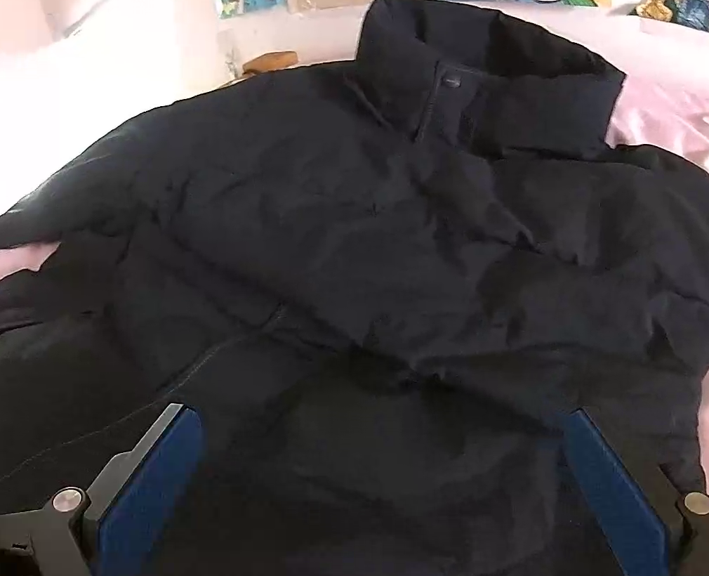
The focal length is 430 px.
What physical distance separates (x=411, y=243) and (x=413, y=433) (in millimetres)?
125

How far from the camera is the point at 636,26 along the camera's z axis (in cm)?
38.2

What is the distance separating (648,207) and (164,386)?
0.37m

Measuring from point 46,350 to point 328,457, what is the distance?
9.35 inches

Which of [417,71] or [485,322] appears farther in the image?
[417,71]

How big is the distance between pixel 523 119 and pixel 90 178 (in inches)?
17.04

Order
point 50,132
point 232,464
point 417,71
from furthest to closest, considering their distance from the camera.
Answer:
point 50,132 > point 417,71 > point 232,464

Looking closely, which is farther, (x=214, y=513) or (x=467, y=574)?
(x=214, y=513)

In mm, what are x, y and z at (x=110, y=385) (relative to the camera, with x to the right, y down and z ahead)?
(-169, 67, 260)

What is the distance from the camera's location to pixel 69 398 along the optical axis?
243 millimetres

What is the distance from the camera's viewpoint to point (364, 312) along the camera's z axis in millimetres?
275

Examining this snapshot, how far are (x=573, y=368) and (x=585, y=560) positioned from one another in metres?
0.11

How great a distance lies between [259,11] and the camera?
762 millimetres

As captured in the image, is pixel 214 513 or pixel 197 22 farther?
pixel 197 22

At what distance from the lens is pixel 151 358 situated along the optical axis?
289 millimetres

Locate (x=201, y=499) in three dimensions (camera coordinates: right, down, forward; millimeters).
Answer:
(-88, 119, 213)

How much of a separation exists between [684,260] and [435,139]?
25.2cm

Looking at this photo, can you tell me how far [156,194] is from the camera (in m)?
0.42

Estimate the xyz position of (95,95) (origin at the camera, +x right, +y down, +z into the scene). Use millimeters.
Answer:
(-1154, -829, 1523)

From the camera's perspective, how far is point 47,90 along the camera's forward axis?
1416 millimetres

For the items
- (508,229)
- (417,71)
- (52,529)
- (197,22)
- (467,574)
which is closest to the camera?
(52,529)

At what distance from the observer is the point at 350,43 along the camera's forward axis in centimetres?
69.8

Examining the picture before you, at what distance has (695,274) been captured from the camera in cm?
23.0
